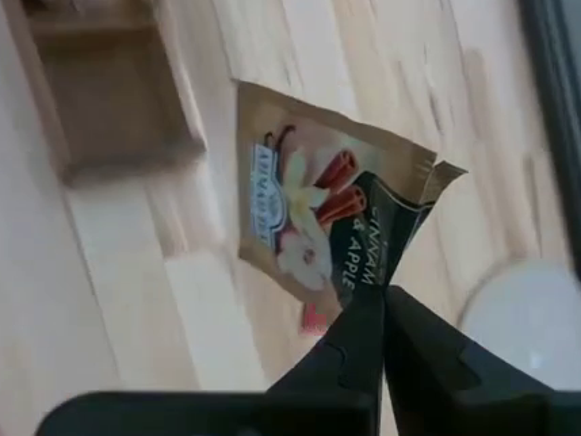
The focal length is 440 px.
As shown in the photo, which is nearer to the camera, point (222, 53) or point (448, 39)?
point (222, 53)

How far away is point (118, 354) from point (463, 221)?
0.986ft

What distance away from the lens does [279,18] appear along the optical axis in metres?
0.34

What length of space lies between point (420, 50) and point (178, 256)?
0.27m

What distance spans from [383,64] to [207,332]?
0.26 meters

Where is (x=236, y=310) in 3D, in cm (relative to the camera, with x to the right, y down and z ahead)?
(-3.7, 6.5, 31.5)

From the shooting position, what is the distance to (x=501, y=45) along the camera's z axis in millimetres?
426

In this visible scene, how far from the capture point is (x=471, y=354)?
0.218 ft

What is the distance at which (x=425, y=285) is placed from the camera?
0.37 m

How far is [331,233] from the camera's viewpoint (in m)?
0.12

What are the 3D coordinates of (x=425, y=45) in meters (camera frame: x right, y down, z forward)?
(0.124, -0.157, 0.390)

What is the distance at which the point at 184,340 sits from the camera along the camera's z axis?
0.30m

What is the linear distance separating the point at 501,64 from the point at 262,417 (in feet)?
1.56

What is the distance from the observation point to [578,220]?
440mm

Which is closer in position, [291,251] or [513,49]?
[291,251]

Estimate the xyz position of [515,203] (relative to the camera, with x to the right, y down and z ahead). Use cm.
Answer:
(22.6, -1.4, 41.9)

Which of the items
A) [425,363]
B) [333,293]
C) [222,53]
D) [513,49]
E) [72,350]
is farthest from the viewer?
[513,49]

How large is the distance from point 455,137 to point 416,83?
2.46 inches

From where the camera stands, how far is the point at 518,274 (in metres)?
0.41

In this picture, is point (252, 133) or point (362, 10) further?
point (362, 10)

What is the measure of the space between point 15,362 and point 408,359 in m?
0.27

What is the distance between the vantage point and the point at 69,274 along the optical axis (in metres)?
0.28

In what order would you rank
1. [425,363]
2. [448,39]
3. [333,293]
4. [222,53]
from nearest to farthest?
1. [425,363]
2. [333,293]
3. [222,53]
4. [448,39]
